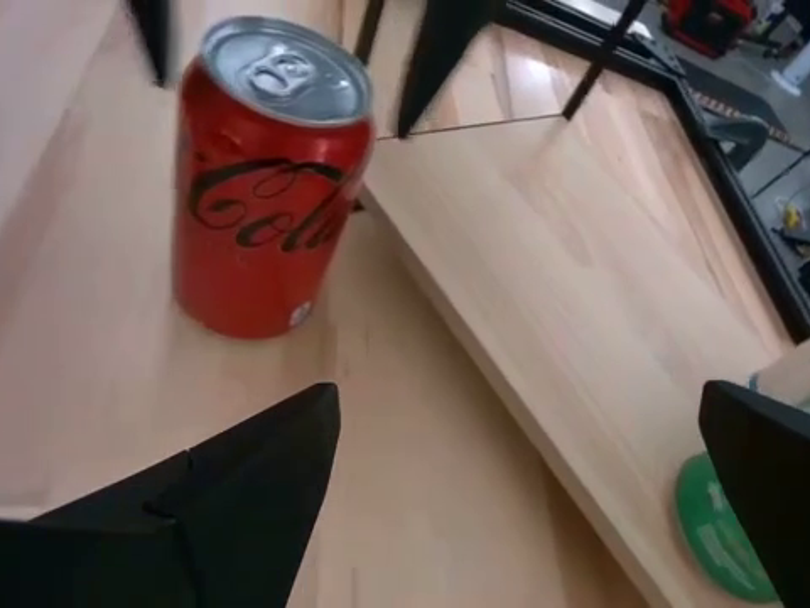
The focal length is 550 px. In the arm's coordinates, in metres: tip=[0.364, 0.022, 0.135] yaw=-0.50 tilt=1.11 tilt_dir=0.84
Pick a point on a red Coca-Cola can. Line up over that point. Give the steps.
Red Coca-Cola can: pixel (269, 178)
Spot straight below the gripper: (344, 577)
Error right in the image ≈ -0.065 m
Error up in the image ≈ 0.090 m
Image right, in the arm's axes = (cos(yaw), sin(yaw)) = (cos(-0.50), sin(-0.50)) = (0.878, -0.479)
Image up, in the arm's axes = (-sin(yaw), cos(yaw)) = (0.479, 0.878)
Move = error right × image right + error up × image up = -0.065 × (0.878, -0.479) + 0.090 × (0.479, 0.878) = (-0.014, 0.110) m
Target = tip + move = (0.364, 0.022) + (-0.014, 0.110) = (0.350, 0.132) m
Length of the move = √((-0.014)² + 0.110²) = 0.111 m
Lined up before moving (within 0.02 m)? 0.111 ≥ 0.02, so no
